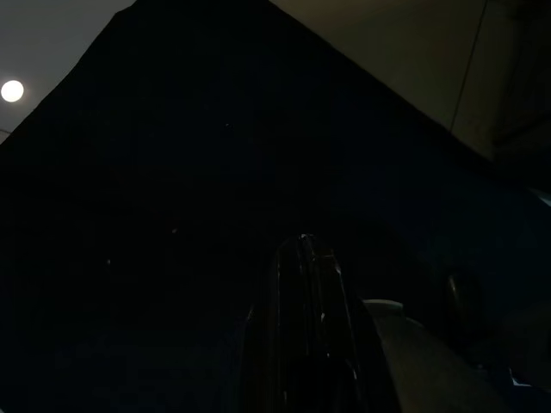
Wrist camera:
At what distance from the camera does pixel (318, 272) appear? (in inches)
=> 3.3in
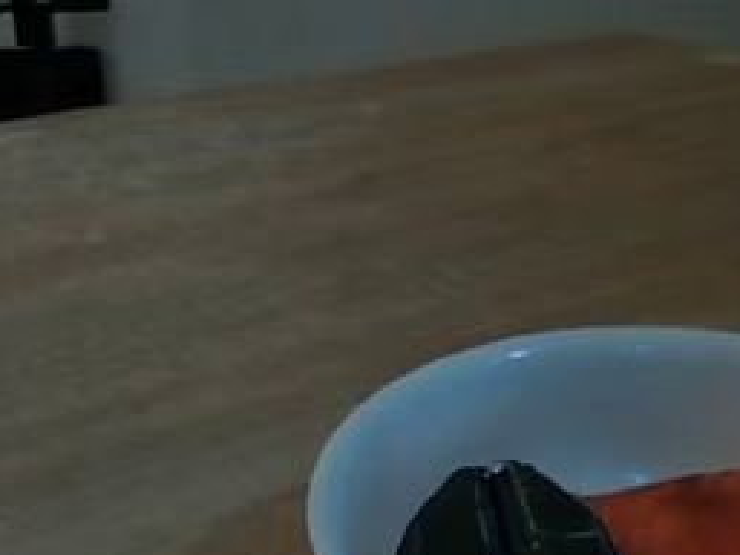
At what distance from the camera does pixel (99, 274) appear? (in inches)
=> 18.4in
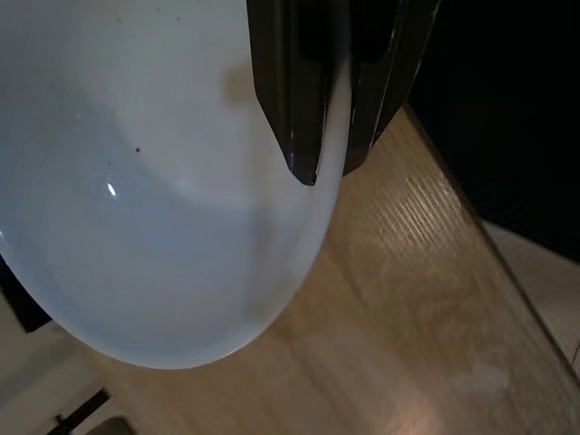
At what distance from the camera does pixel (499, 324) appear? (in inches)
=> 7.3in
